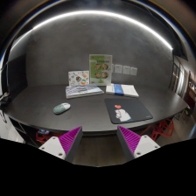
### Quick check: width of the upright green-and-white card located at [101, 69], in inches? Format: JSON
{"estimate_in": 8.3}

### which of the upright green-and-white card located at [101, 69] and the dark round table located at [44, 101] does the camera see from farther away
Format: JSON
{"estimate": "upright green-and-white card"}

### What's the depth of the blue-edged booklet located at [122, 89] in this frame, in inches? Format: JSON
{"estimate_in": 26.9}

